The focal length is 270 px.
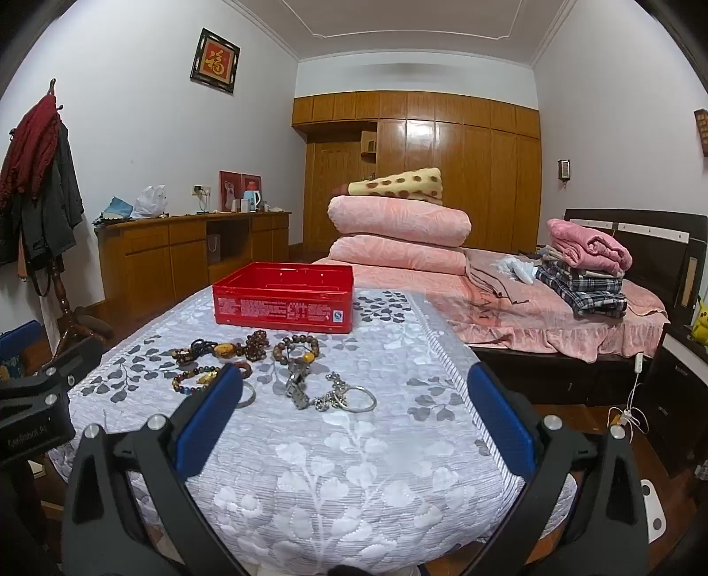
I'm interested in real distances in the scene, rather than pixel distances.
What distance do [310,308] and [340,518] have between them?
325 mm

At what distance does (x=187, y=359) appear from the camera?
0.305m

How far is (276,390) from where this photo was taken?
0.288 m

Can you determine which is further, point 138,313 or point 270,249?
point 270,249

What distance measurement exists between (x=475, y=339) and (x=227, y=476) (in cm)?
96.4

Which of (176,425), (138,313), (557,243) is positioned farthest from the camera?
(138,313)

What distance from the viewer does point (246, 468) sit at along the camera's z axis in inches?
6.82

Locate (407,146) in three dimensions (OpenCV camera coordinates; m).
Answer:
(0.684, -1.930, 3.232)

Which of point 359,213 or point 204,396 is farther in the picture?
point 359,213

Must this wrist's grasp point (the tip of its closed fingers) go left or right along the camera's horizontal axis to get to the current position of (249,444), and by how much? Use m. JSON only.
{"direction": "left", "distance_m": 0.096}

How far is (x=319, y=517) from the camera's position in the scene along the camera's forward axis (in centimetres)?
14.2

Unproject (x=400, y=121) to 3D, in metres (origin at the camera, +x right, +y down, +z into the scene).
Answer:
(0.605, -2.299, 3.152)

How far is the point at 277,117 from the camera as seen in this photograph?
10.285 feet

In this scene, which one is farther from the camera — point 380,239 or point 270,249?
point 270,249

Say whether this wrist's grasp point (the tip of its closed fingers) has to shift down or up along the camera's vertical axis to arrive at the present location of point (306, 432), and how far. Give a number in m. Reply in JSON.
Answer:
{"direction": "down", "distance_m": 0.095}

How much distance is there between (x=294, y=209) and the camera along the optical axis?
4.103m

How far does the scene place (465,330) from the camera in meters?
0.958

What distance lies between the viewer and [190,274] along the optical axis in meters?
1.764

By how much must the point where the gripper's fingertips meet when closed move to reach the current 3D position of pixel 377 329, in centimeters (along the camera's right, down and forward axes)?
(3.5, 3.1, 34.0)

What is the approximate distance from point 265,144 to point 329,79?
1505mm

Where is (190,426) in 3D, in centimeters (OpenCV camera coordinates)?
(-5.1, 4.2, 6.4)

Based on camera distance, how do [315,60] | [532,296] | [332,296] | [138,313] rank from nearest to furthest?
[332,296], [532,296], [138,313], [315,60]

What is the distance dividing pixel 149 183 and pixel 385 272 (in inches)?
79.23

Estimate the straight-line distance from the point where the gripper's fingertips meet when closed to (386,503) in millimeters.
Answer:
127

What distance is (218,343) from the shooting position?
377 mm

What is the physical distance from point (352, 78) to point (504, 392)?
439.2 cm

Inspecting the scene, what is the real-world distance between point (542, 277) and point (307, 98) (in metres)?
3.982
